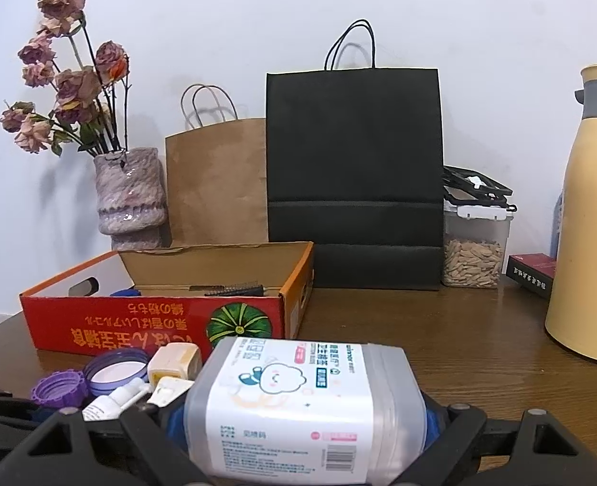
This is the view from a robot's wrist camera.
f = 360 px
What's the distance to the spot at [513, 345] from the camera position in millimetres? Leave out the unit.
309

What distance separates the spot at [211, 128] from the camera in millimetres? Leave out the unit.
576

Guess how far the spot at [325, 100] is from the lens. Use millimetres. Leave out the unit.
482

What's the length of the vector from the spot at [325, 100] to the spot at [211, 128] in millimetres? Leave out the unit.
208

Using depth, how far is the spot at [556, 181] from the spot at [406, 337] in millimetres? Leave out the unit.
458

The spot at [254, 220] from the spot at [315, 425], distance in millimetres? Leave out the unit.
496

